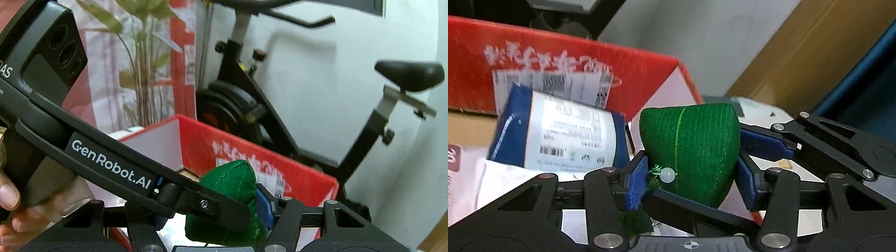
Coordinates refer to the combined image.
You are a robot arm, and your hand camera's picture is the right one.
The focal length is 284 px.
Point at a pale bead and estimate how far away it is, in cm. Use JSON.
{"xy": [667, 174], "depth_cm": 12.9}
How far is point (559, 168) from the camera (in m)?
0.228
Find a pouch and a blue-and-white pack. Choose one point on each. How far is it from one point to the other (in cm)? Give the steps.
Pouch: at (694, 150), depth ≈ 13.1 cm
Blue-and-white pack: at (561, 135), depth ≈ 23.7 cm
Gap in the image plane ≈ 12.1 cm
Depth gap = 23.7 − 13.1 = 10.6 cm
Total distance = √(gap in the image plane² + depth gap²) = √(12.1² + 10.6²) = 16.1 cm
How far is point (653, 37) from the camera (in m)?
1.071
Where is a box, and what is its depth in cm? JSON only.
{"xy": [546, 62], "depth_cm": 24.1}
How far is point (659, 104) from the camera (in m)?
0.326
